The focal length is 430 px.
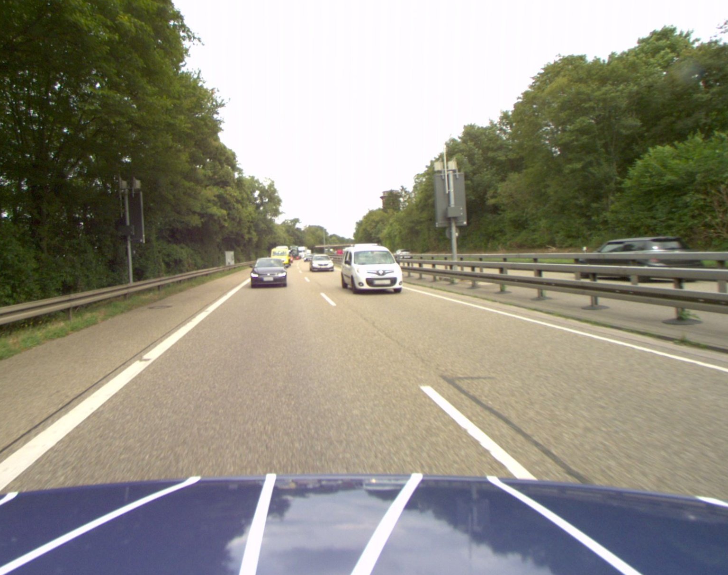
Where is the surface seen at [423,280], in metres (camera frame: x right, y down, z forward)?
(2.57, -0.39, 22.51)

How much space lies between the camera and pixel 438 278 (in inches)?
758

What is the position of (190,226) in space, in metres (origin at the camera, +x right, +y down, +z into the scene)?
(-14.55, -5.00, 33.26)

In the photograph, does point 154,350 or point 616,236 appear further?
point 616,236

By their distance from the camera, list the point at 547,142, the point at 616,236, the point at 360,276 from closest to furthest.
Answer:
the point at 360,276
the point at 616,236
the point at 547,142

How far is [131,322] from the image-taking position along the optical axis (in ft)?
33.8

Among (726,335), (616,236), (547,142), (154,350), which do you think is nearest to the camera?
(154,350)

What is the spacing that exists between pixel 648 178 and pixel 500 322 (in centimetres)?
2722

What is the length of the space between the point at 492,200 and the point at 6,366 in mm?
51603

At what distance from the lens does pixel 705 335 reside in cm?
852

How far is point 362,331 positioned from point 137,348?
4570 millimetres

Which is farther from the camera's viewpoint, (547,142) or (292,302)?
(547,142)

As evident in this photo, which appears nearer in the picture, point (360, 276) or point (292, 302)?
point (292, 302)

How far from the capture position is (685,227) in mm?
30307

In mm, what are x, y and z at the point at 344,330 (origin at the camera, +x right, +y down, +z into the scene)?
(-541, 933, 9674)

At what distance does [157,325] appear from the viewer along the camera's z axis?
9868 mm

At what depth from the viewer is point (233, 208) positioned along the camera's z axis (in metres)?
36.9

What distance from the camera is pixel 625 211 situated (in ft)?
114

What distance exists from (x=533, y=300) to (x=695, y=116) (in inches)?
1134

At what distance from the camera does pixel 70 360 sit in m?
6.47

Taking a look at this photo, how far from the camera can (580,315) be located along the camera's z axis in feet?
36.2

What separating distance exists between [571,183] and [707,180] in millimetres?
11588

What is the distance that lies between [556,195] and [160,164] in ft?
124
